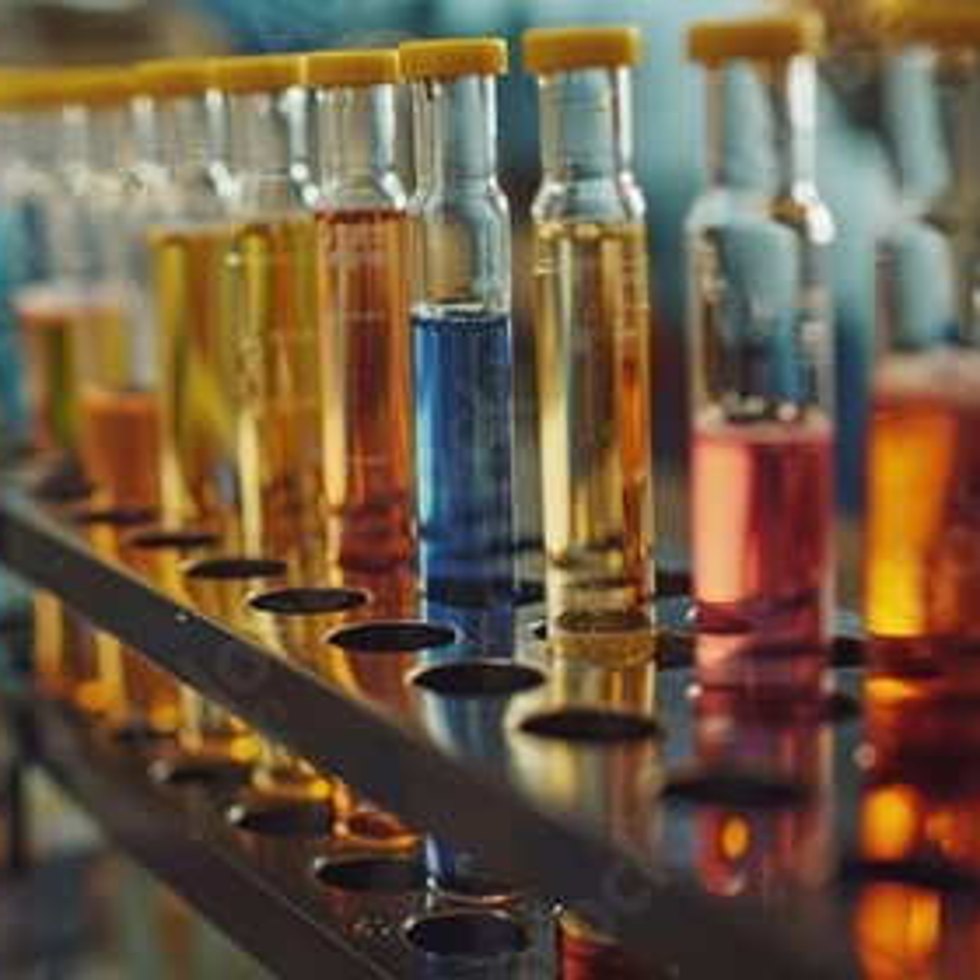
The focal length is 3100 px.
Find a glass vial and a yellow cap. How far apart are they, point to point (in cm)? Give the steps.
Glass vial: at (764, 358), depth ~ 35.5 cm
Yellow cap: at (757, 36), depth ~ 34.4 cm
Difference in the image plane ~ 3.5 cm
Depth difference = 35.5 - 34.4 = 1.1 cm
Distance = sqrt(difference in the image plane**2 + depth difference**2) = sqrt(3.5**2 + 1.1**2) = 3.7 cm
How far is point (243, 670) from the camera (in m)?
0.383
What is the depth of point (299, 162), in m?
0.424
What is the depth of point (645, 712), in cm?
34.6
